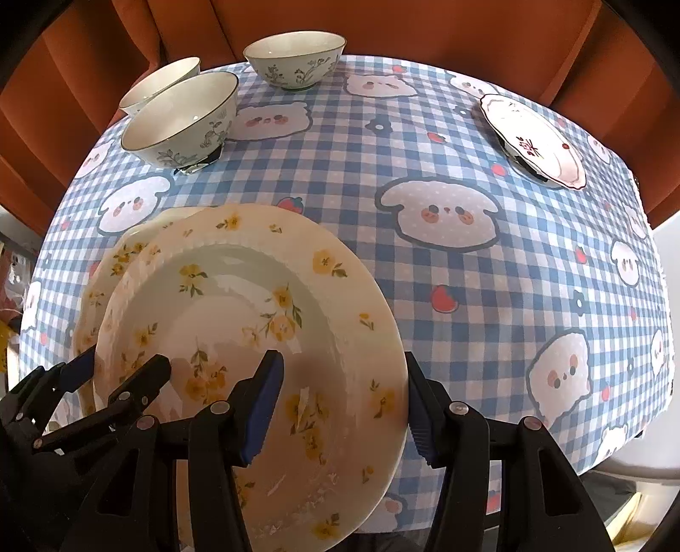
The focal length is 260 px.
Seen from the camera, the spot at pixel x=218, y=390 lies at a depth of 132 mm.
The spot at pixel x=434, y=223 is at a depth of 205 mm.
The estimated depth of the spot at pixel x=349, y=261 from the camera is 121 mm.
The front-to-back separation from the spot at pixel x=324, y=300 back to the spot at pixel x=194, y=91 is 71 mm.
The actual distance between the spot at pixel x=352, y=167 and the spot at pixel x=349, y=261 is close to 143 mm.
